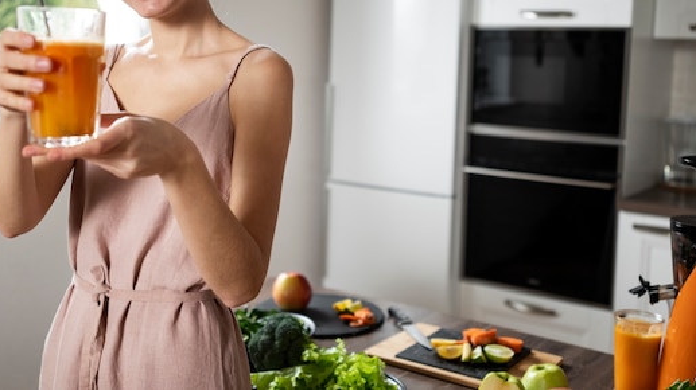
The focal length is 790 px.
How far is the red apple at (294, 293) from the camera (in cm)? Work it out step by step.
Edges: (271, 292), (312, 292)
True span: about 9.4 cm
Apparent span = 312 - 271 = 41 px
Distance from the camera = focal length * true span / apparent span = 790 * 9.4 / 41 = 181.1 cm
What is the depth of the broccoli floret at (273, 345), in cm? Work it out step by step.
Edges: (247, 342), (306, 342)
True span: about 10.9 cm
Apparent span = 306 - 247 = 59 px
Distance from the camera = focal length * true span / apparent span = 790 * 10.9 / 59 = 145.9 cm
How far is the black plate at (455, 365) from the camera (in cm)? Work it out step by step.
Edges: (396, 356), (530, 349)
True span: about 25.4 cm
Apparent span = sqrt((530 - 396)^2 + (356 - 349)^2) = 134 px
Distance from the camera = focal length * true span / apparent span = 790 * 25.4 / 134 = 149.7 cm
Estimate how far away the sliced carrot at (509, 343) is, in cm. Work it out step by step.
Edges: (498, 336), (522, 349)
True span: about 5.5 cm
Apparent span = sqrt((522 - 498)^2 + (349 - 336)^2) = 27 px
Distance from the camera = focal length * true span / apparent span = 790 * 5.5 / 27 = 160.9 cm
